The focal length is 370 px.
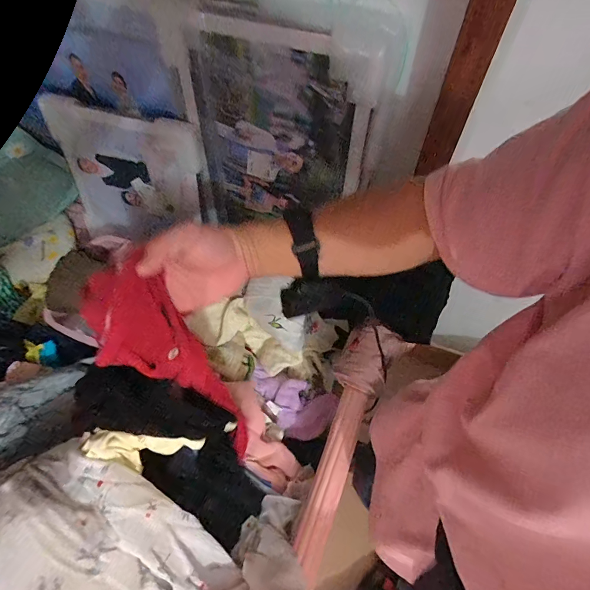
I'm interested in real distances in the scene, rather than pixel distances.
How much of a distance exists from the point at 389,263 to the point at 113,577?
46.6 cm

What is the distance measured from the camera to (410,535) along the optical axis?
426 mm

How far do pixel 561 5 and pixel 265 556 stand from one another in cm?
65.9

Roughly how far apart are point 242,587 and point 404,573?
0.213 meters

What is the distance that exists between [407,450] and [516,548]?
0.200m

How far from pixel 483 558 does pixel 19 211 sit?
1321 millimetres

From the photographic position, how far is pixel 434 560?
39.1 cm

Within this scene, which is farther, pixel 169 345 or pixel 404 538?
pixel 404 538

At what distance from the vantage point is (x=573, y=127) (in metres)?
0.235

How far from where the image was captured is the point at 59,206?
44.14 inches

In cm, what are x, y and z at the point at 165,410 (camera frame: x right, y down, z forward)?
(-20.7, 18.5, 58.8)

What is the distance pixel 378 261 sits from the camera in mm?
392

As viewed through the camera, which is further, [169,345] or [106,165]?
[106,165]

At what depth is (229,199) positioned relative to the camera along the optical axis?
0.901m

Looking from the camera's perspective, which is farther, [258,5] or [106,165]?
[106,165]

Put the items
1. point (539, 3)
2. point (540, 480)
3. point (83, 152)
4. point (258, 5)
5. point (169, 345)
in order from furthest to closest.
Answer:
point (83, 152) > point (258, 5) > point (169, 345) > point (540, 480) > point (539, 3)

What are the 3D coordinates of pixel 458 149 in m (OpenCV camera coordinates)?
(0.192, -0.170, 0.430)

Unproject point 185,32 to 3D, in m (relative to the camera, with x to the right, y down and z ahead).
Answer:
(-0.195, -0.468, 0.654)

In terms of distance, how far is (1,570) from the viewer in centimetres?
39.5

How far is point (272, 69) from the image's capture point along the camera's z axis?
0.648 metres

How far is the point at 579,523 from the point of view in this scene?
232 mm

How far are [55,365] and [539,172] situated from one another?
2.798ft

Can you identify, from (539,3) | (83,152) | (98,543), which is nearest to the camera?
(539,3)
